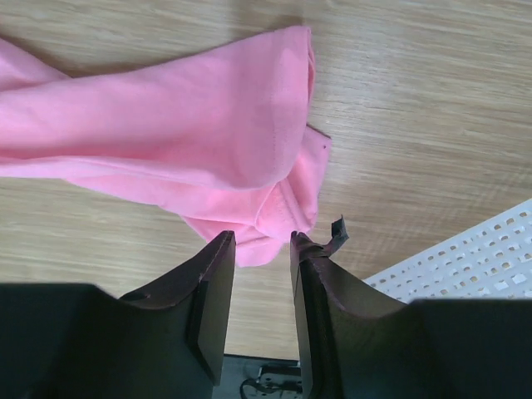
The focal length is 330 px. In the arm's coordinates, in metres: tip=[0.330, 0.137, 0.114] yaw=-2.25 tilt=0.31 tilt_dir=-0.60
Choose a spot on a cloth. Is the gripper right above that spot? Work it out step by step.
Cloth: pixel (202, 136)
Where the gripper would land: (266, 168)
Offset right in the picture ≈ -0.042 m
Offset up in the picture ≈ 0.016 m
Picture right, in the arm's axes = (cos(yaw), sin(yaw)) = (cos(-2.25), sin(-2.25)) = (-0.628, -0.778)
Picture up, in the arm's axes = (-sin(yaw), cos(yaw)) = (0.778, -0.628)
Move = offset right × picture right + offset up × picture up = -0.042 × (-0.628, -0.778) + 0.016 × (0.778, -0.628) = (0.039, 0.023) m
New position = tip + move = (0.330, 0.137) + (0.039, 0.023) = (0.369, 0.160) m
Length of the move = √(0.039² + 0.023²) = 0.045 m
Lined up (within 0.02 m)? 0.045 ≥ 0.02, so no
